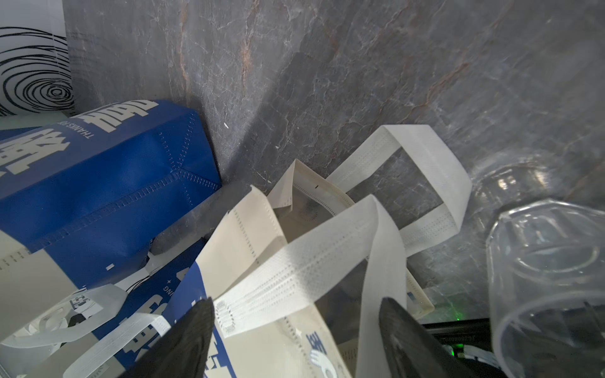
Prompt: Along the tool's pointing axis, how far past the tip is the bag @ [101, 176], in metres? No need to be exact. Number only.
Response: 0.12

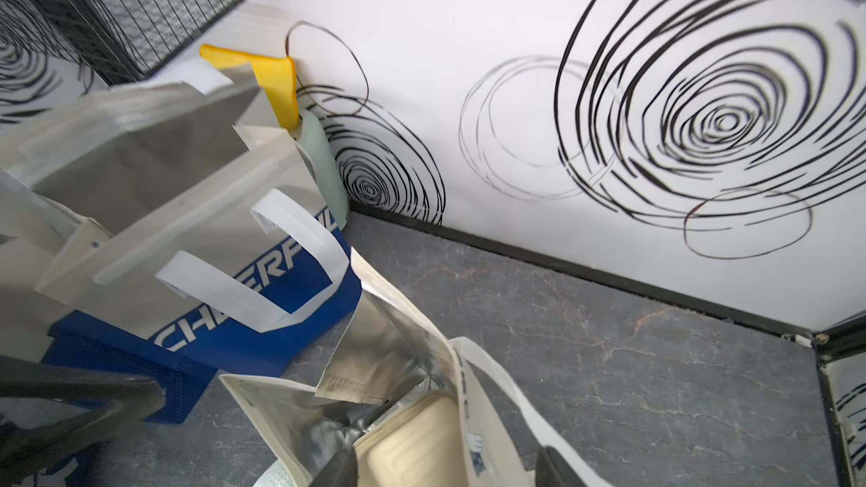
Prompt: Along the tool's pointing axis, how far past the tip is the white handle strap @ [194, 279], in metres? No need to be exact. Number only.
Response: 0.16

